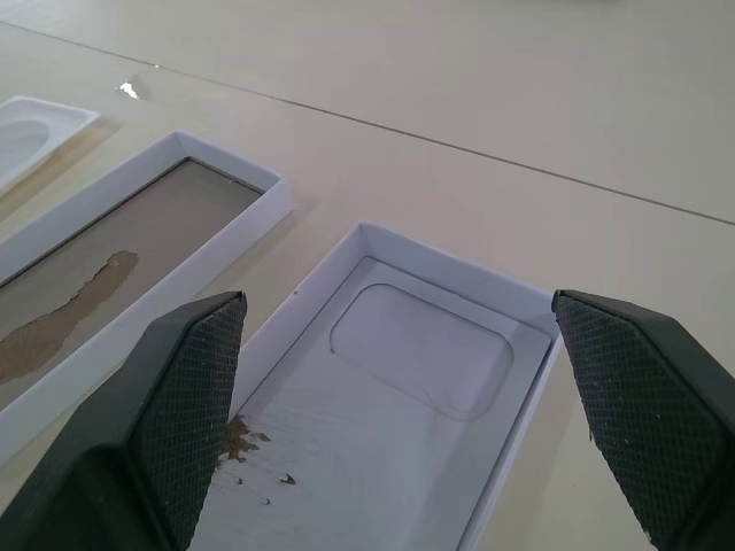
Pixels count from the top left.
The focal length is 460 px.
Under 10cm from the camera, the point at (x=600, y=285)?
no
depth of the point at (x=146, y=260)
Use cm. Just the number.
23.7
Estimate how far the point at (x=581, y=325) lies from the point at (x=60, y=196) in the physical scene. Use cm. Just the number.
30.8
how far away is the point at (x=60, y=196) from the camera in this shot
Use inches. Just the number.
11.1
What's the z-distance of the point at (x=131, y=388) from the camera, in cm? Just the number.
6.2
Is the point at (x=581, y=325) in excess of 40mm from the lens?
yes
